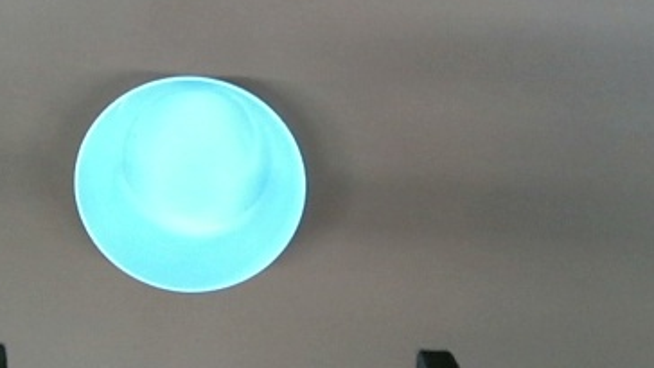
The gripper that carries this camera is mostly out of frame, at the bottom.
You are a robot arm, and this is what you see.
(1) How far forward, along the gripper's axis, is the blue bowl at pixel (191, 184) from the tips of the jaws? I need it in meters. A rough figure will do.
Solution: 0.24
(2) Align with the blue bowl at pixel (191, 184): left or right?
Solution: left
